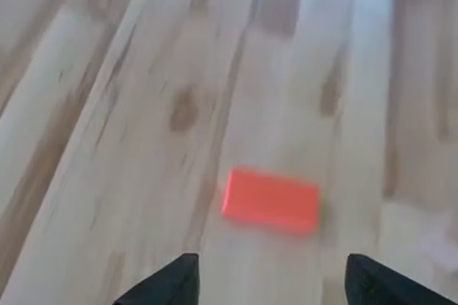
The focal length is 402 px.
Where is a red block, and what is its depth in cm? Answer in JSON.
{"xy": [269, 200], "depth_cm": 25.8}
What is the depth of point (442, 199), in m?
0.309
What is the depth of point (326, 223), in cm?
27.8
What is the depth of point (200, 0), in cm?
32.8
